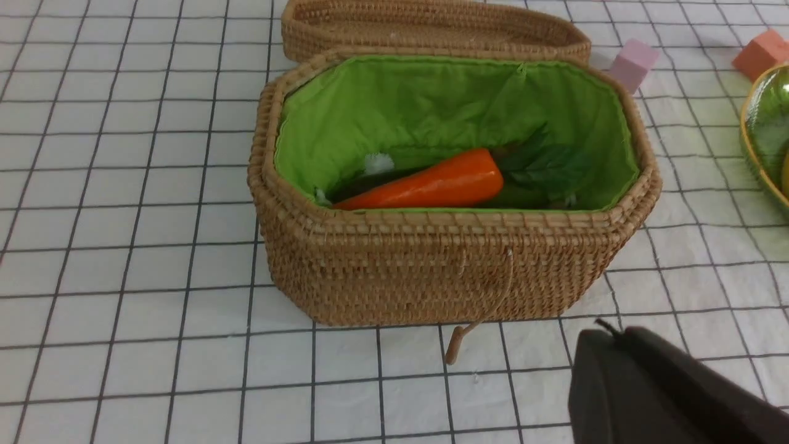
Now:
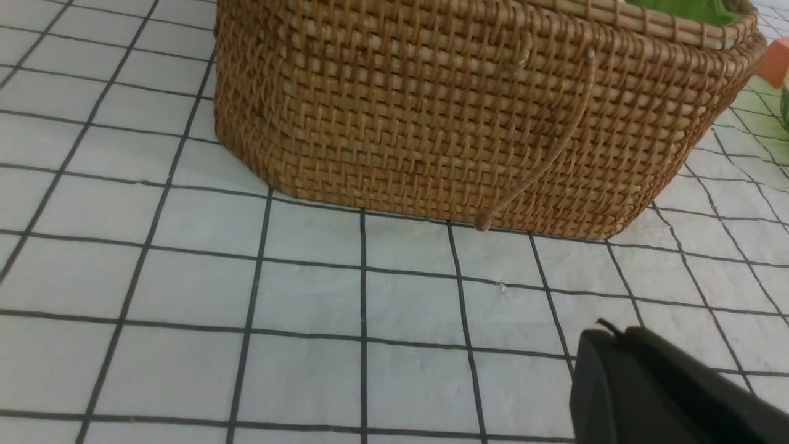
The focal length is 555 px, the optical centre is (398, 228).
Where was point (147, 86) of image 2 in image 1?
[218, 242]
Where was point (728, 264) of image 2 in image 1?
[657, 318]
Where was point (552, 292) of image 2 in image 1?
[512, 373]
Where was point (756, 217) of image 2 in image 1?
[691, 264]
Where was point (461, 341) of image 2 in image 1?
[447, 427]
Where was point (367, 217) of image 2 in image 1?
[381, 331]
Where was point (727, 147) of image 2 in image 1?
[683, 182]
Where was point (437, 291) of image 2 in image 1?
[431, 388]
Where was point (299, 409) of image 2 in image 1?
out of view
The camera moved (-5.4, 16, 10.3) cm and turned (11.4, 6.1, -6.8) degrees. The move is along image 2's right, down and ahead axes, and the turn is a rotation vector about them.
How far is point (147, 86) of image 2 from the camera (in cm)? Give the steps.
Match in image 1: (218, 242)
Lens distortion: small
Without the rotation = (218, 242) rotated by (-11.4, -6.1, 6.8) degrees = (138, 331)
Disparity in y = 331 − 86 = 245 px
Pixels from centre = 331 − 228 = 103 px
Depth = (focal length × move down − pixels from centre × move ahead) ÷ disparity = (555 × 16 − 103 × 10.3) ÷ 245 = (8880 − 1060.9) ÷ 245 = 7819.1 ÷ 245 = 31.9 cm
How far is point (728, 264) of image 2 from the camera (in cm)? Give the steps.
Match in image 1: (657, 318)
Lens distortion: small
Without the rotation = (657, 318) rotated by (-11.4, -6.1, 6.8) degrees = (582, 458)
Disparity in y = 458 − 264 = 194 px
Pixels from centre = 458 − 228 = 230 px
Depth = (focal length × move down − pixels from centre × move ahead) ÷ disparity = (555 × 16 − 230 × 10.3) ÷ 194 = (8880 − 2369) ÷ 194 = 6511 ÷ 194 = 33.6 cm
